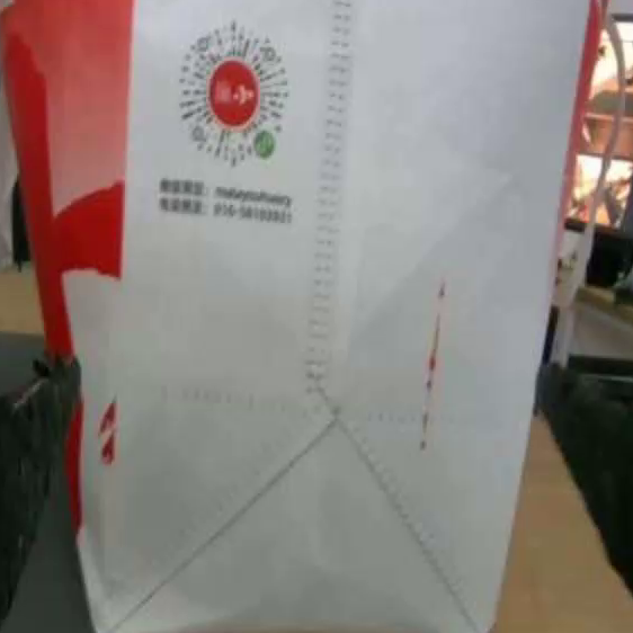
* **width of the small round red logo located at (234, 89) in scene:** 2 cm
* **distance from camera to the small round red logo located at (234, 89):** 23 cm
